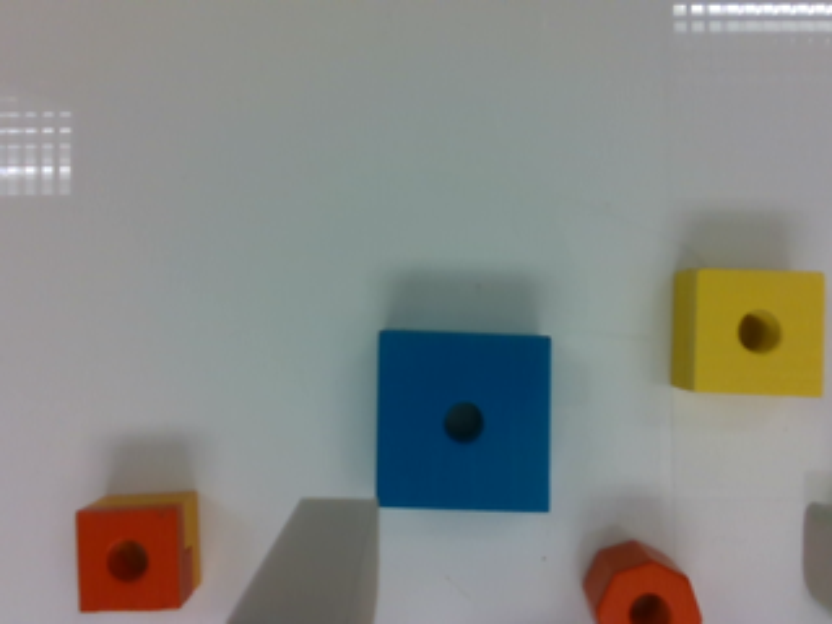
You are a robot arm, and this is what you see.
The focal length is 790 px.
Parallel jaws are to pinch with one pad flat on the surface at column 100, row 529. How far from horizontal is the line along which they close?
Roughly 89°.
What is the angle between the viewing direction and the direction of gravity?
Roughly 0°.
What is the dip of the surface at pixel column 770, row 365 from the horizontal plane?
Roughly 2°.
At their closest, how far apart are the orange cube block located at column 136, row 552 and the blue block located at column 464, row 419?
Roughly 7.8 centimeters.
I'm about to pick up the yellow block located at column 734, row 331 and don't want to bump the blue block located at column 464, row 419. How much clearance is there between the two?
Roughly 5.4 centimeters.
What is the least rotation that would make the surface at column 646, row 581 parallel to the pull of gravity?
Roughly 90°.
